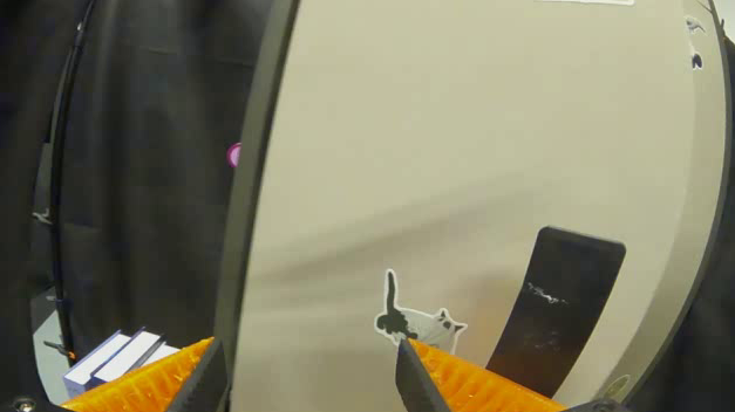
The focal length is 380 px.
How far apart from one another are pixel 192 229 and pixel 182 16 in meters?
0.444

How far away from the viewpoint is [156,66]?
1.761ft

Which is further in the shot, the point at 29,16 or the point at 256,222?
the point at 29,16

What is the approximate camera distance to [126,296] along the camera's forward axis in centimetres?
61.0

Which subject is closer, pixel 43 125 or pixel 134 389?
pixel 134 389

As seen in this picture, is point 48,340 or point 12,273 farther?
point 48,340

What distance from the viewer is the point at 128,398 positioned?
8.3 cm

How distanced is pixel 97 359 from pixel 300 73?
1.570 feet

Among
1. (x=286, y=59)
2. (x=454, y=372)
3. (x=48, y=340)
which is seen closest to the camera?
(x=454, y=372)

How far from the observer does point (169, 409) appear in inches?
3.33

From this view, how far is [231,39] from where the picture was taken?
0.548 m

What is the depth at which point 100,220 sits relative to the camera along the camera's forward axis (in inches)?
21.91

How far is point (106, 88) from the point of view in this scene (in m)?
0.511

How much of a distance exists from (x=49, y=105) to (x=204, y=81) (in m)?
0.296

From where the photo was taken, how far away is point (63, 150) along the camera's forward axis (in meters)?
0.504

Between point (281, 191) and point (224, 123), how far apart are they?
405 mm

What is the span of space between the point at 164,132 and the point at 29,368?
662 millimetres

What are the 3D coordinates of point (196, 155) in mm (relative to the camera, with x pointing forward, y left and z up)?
(592, 294, 98)

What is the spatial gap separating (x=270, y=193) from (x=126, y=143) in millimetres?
471

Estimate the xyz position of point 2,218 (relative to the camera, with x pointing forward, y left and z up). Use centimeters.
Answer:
(41.4, 61.6, -4.0)

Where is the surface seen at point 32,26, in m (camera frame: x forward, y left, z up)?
(0.355, 0.538, 0.330)

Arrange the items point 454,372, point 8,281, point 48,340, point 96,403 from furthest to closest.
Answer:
point 48,340 > point 8,281 > point 454,372 > point 96,403

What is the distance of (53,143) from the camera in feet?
1.611
